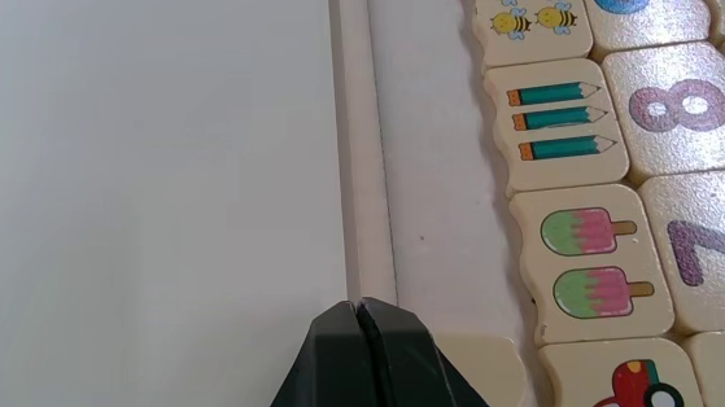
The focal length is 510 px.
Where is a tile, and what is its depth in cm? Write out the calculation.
Pixel: (553, 105)
Endpoints: (494, 136), (614, 114)
Apparent size = √((614 − 494)² + (136 − 114)²) = 122 px
Actual size ≈ 2.9 cm
Distance from the camera = focal length × actual size ÷ apparent size = 510 × 2.9 ÷ 122 = 12.1 cm
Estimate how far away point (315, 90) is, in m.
0.139
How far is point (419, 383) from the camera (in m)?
0.070
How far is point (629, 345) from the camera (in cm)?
10.3
